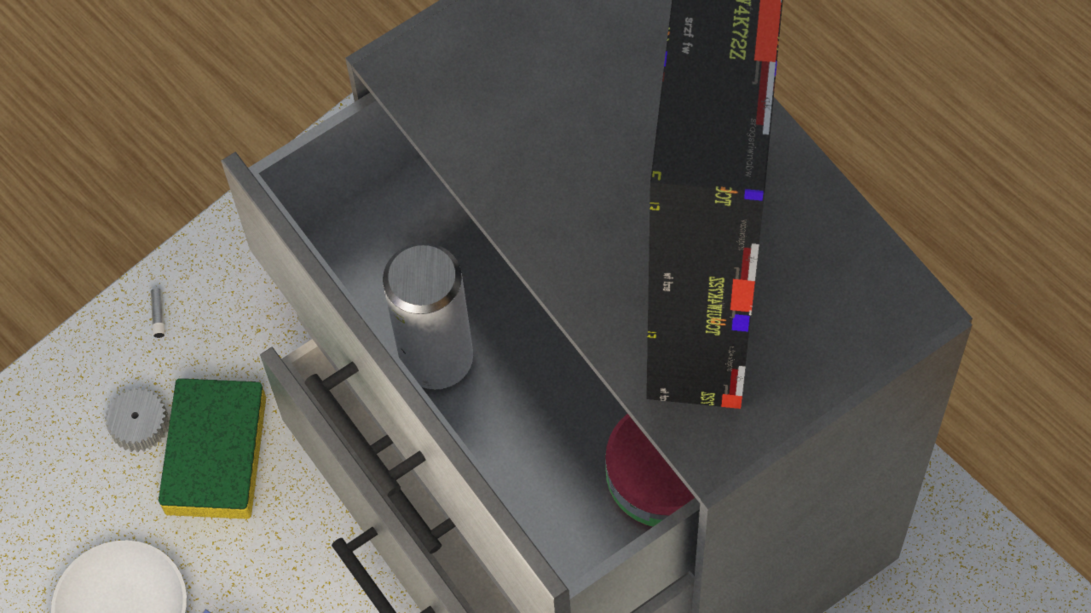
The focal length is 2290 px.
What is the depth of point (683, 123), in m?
1.229
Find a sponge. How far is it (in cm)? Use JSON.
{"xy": [212, 449], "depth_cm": 192.7}
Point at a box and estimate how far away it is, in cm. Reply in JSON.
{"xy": [708, 197], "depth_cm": 122.2}
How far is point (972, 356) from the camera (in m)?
2.693
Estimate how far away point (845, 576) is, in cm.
182.9
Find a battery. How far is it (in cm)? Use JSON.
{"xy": [158, 312], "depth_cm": 200.6}
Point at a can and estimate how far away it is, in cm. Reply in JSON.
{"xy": [429, 314], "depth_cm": 152.6}
